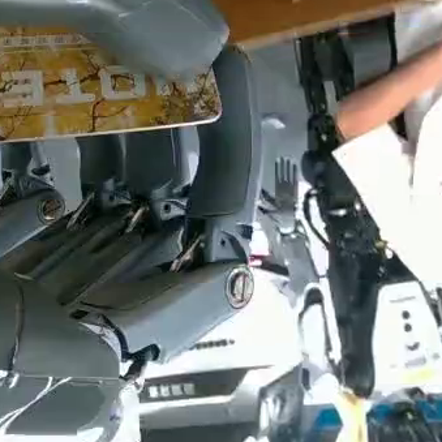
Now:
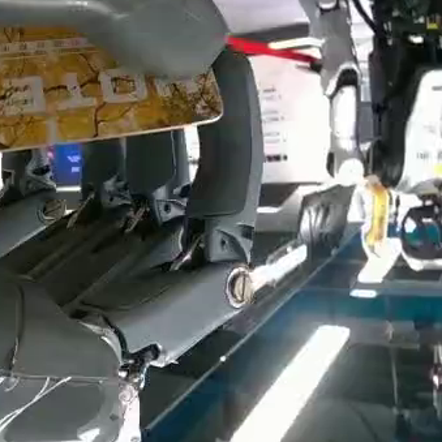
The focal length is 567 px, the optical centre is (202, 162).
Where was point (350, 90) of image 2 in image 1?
[316, 307]
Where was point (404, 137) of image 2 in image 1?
[371, 348]
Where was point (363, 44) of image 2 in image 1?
[321, 261]
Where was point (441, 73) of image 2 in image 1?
[395, 287]
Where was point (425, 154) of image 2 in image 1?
[393, 364]
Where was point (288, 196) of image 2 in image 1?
[239, 383]
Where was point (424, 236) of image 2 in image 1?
out of view
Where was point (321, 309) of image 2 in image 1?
out of view
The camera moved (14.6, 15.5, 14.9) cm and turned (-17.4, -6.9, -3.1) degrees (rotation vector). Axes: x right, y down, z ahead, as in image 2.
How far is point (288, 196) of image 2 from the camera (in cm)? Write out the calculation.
Match in image 1: (239, 383)
Lens distortion: small
Corrected for the turn = (239, 383) rotated by (17.4, 6.9, 3.1) degrees = (297, 205)
Disparity in x = 297 - 288 = 9 px, too small to triangulate
Depth by eye ≈ 746.2 cm
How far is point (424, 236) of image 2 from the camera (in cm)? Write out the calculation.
Match in image 1: out of view, so can't triangulate
Depth by eye ≈ 187.1 cm
